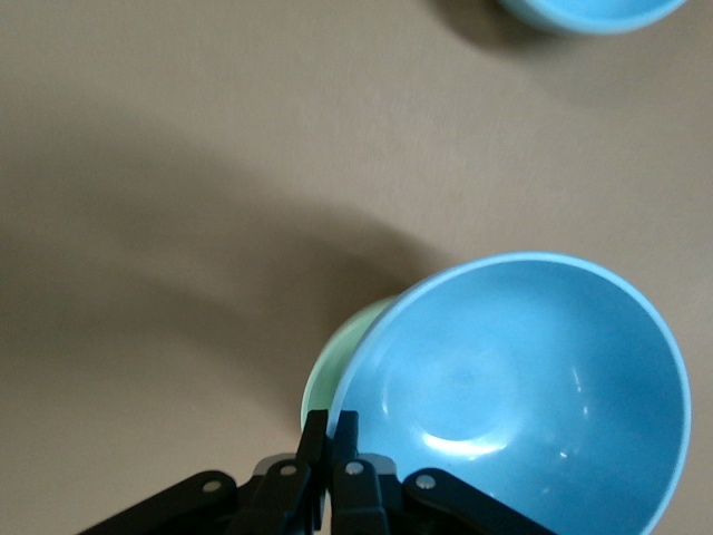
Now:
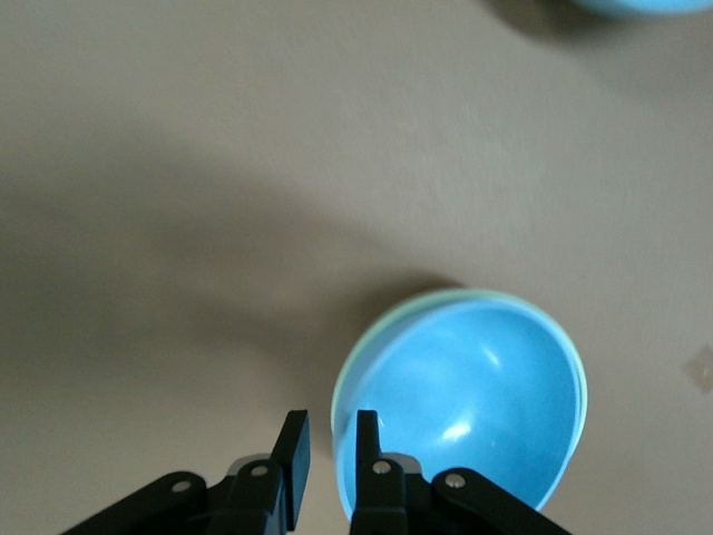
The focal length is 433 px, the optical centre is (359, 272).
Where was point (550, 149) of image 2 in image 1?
[502, 155]
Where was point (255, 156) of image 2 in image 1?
[218, 164]
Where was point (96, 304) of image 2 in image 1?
[58, 314]
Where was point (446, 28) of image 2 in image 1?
[401, 39]
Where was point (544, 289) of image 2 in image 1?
hidden
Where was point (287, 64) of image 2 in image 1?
[248, 73]
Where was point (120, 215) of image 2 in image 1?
[81, 224]
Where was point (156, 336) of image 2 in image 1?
[122, 343]
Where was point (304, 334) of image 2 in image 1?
[271, 336]
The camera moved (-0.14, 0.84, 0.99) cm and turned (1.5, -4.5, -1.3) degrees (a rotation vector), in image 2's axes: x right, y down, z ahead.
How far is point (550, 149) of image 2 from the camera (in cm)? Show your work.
In image 1: (502, 155)
Lens distortion: small
Corrected for the turn = (502, 155) rotated by (-1.5, 4.5, 1.3) degrees = (542, 168)
Shift in y = 168 - 149 = 19 px
Pixels from centre = 168 - 272 = -104 px
Depth = (focal length * move down - pixels from centre * move ahead) / shift = (433 * 0.84 - (-104) * 0.99) / 19 = (363.72 - (-102.96)) / 19 = 466.68 / 19 = 24.6 cm
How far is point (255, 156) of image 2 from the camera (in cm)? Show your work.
In image 1: (218, 164)
Lens distortion: small
Corrected for the turn = (218, 164) rotated by (-1.5, 4.5, 1.3) degrees = (258, 175)
Shift in y = 175 - 156 = 19 px
Pixels from centre = 175 - 272 = -97 px
Depth = (focal length * move down - pixels from centre * move ahead) / shift = (433 * 0.84 - (-97) * 0.99) / 19 = (363.72 - (-96.03)) / 19 = 459.75 / 19 = 24.2 cm
